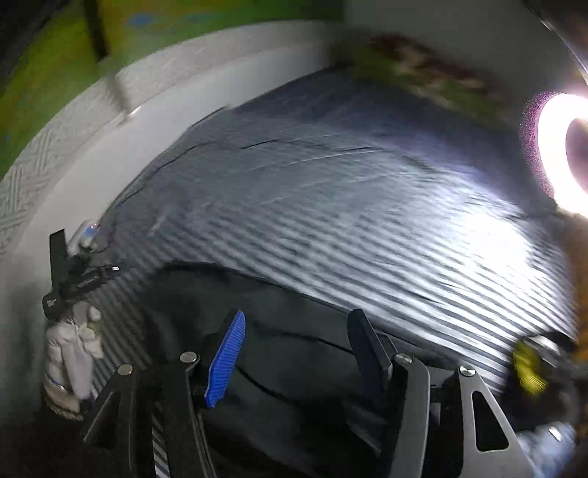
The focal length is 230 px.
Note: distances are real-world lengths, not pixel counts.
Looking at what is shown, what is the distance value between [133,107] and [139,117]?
0.050 meters

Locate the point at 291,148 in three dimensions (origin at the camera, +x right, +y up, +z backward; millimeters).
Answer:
(-6, 262, -518)

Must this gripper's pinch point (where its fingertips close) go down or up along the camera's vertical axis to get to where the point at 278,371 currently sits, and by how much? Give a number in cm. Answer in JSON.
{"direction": "down", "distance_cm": 11.6}

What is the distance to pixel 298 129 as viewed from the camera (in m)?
0.569

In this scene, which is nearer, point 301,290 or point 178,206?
point 301,290

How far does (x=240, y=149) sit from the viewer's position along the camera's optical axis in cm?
53.2

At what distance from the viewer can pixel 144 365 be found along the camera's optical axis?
276 mm

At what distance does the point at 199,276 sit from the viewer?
352 mm

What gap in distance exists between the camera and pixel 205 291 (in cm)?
33.8

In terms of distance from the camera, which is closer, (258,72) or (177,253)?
(177,253)

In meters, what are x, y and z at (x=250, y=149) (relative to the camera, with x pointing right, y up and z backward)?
(-0.112, 0.270, -0.529)

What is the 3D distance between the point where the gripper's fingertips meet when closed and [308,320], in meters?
0.185

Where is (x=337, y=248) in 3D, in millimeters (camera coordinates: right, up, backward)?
(71, 10, -366)

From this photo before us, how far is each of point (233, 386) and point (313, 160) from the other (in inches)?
18.63

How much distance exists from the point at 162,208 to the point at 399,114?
31.35 inches

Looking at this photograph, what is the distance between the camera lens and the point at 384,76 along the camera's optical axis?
799 millimetres

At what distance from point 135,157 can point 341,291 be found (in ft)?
2.281

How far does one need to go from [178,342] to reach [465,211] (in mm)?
604

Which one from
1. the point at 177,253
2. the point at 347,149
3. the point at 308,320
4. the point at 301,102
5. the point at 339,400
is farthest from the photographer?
the point at 301,102

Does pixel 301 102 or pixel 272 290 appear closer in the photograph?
pixel 272 290

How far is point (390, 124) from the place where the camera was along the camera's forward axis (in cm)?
58.2

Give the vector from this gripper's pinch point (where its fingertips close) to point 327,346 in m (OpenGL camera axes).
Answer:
(0.044, -0.086, -0.155)

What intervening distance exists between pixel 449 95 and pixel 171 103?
1129mm

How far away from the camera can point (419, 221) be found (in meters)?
0.383

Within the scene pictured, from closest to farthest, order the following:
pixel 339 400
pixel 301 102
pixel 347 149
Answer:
pixel 339 400 → pixel 347 149 → pixel 301 102

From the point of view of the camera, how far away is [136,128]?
475 mm

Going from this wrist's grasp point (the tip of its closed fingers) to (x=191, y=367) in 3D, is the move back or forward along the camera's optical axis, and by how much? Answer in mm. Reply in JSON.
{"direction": "back", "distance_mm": 59}
